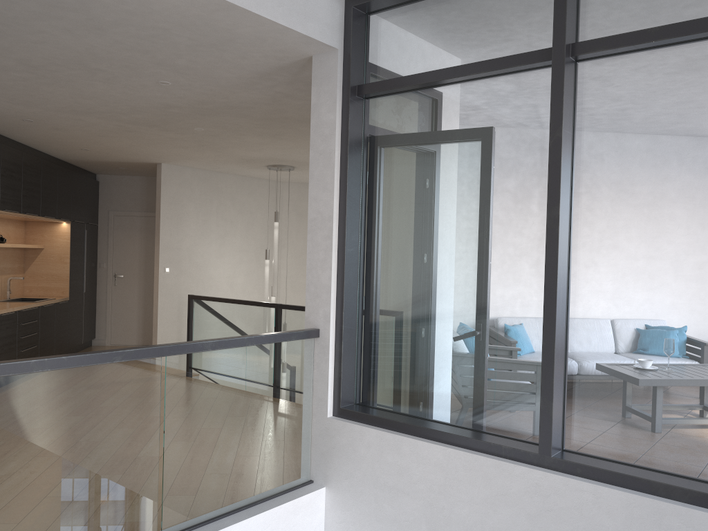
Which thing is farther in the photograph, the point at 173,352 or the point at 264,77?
the point at 264,77

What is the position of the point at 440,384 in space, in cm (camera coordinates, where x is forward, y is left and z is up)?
(324, -45, -63)

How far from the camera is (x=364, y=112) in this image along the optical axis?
11.7ft

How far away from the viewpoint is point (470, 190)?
3136 mm

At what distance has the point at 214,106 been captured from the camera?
4922 mm

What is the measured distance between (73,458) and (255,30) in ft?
7.34

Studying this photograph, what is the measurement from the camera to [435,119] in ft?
10.7

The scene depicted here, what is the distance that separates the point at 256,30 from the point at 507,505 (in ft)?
8.74

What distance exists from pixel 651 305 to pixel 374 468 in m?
1.63

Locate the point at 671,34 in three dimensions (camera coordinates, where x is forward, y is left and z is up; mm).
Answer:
(2495, -1290, 938)

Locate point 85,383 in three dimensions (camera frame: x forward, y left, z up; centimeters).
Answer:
(249, 109, -48)

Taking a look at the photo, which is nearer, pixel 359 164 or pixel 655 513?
pixel 655 513

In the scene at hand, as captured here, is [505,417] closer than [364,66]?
Yes

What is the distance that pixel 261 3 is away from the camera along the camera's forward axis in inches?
119

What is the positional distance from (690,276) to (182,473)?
7.86 feet

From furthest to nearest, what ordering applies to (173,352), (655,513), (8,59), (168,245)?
(168,245) → (8,59) → (173,352) → (655,513)

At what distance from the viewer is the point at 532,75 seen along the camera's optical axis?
115 inches

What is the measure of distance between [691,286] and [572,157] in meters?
0.75

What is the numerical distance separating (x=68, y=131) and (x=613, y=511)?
589 cm

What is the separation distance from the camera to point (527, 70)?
295 centimetres

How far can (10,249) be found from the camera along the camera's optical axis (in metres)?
7.96

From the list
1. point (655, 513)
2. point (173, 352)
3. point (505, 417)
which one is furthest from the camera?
point (505, 417)

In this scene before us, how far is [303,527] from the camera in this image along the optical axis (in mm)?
3386
